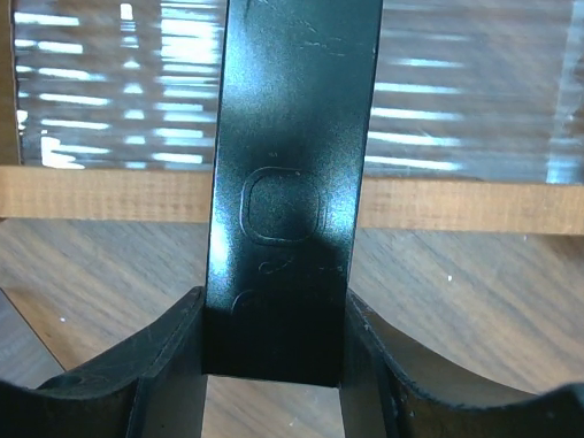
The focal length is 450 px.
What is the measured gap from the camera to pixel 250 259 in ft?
0.40

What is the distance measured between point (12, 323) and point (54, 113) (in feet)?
0.30

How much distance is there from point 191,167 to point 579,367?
0.20m

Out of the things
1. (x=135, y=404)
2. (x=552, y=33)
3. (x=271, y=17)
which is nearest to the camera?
(x=135, y=404)

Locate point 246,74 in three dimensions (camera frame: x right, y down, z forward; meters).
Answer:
(-0.012, -0.038, 0.119)

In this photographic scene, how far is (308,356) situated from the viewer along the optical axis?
125 mm

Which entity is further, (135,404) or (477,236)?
(477,236)

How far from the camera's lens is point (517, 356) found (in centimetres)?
21.0

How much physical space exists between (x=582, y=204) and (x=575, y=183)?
0.02 metres

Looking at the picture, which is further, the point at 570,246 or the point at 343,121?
the point at 570,246

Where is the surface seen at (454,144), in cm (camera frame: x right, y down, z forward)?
(6.7, -3.1, 19.1)

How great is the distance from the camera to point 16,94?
0.588 feet

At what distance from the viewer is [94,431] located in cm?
5.2

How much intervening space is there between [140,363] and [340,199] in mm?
67

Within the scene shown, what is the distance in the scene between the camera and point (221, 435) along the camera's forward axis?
0.21 meters

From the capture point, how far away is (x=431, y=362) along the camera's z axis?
0.275ft

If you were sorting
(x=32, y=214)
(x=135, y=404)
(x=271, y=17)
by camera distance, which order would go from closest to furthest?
(x=135, y=404)
(x=271, y=17)
(x=32, y=214)

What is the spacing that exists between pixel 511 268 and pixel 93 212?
17.9 centimetres

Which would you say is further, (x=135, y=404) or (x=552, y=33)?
(x=552, y=33)

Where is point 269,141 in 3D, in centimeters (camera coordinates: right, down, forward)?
(-0.6, -2.0, 12.1)

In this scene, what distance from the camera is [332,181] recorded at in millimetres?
123

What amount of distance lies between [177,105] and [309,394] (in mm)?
142

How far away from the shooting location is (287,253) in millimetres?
124
